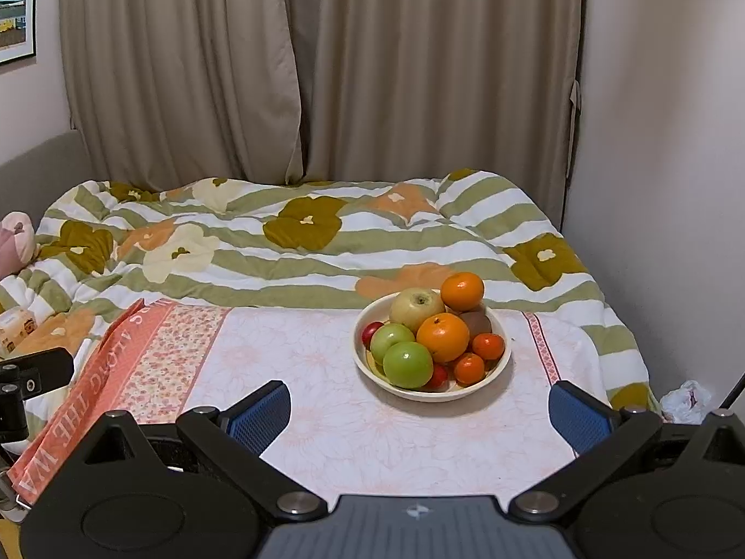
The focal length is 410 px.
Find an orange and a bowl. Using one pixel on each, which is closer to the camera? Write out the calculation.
Orange: at (444, 335), depth ~ 45.9 cm
Bowl: at (378, 311), depth ~ 55.6 cm
Compare the depths: 45.9 < 55.6
Closer: orange
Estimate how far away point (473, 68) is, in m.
1.325
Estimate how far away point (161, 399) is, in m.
0.430
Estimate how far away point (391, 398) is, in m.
0.462
